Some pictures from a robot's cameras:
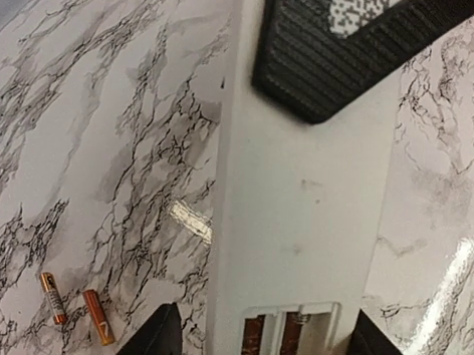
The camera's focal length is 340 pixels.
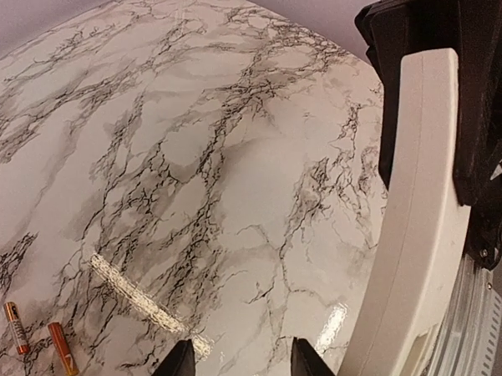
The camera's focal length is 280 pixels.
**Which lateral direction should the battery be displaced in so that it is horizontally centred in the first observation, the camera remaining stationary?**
Right.

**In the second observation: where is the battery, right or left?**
Left.

